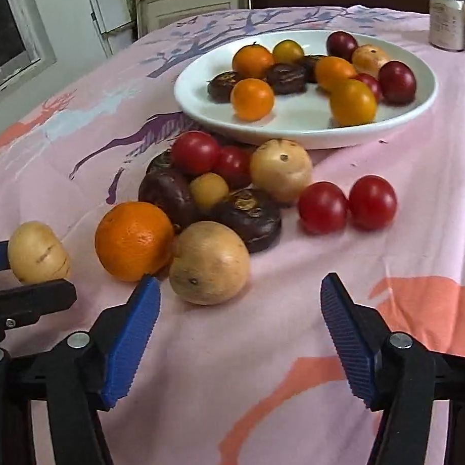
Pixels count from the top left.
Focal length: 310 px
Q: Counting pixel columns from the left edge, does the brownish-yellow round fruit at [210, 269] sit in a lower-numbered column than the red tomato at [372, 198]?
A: yes
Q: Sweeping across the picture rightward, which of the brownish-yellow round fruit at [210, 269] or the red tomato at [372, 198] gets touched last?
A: the red tomato
